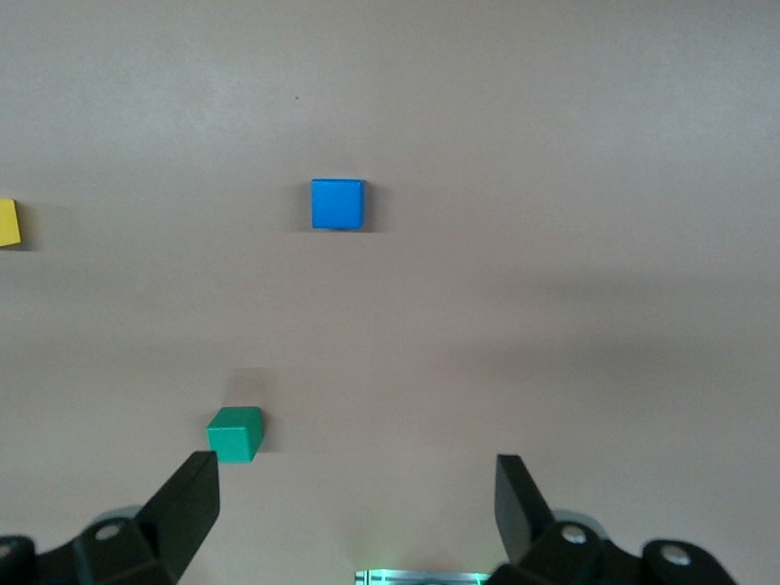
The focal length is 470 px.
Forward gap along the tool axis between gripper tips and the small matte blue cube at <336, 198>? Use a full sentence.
Along the tool axis, the small matte blue cube at <336, 198> sits beyond the tool tip by 33.3cm.
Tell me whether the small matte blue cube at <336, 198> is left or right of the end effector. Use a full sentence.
To bring the tool in line with the small matte blue cube at <336, 198>, nudge it left.
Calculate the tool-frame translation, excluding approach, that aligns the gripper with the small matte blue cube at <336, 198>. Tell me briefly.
Move the gripper 4.3cm to the left and 12.0cm up.
